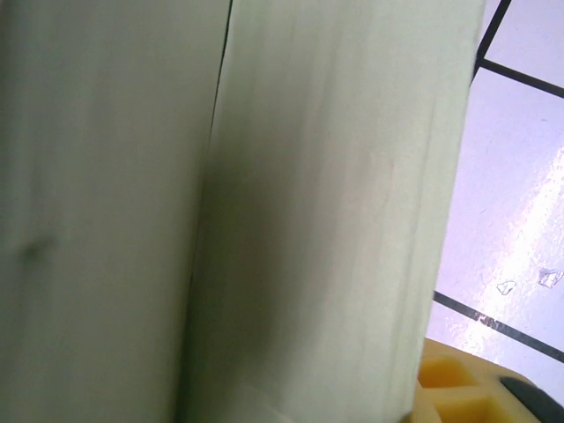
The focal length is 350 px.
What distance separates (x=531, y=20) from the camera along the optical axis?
0.146 m

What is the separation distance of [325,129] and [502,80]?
137 mm

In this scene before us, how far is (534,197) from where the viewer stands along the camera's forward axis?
143 millimetres

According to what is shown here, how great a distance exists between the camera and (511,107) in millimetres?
146

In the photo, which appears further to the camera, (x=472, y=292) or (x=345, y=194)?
(x=472, y=292)

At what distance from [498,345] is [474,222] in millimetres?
51

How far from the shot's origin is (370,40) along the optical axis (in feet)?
0.174

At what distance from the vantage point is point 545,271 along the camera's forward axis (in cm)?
14.1

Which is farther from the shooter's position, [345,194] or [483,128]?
[483,128]

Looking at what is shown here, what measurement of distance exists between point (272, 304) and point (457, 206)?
12.4 centimetres

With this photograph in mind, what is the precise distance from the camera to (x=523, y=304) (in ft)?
0.463

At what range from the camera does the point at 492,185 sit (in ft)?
0.477

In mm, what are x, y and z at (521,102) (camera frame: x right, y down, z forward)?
(102, -47, 145)

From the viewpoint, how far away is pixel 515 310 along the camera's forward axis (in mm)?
141

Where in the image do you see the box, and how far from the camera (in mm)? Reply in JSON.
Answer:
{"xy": [265, 212], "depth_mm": 53}

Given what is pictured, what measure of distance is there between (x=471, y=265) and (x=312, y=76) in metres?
0.126

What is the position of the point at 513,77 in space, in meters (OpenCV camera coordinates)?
(0.099, -0.058, 0.147)

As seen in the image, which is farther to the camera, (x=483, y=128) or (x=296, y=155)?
(x=483, y=128)
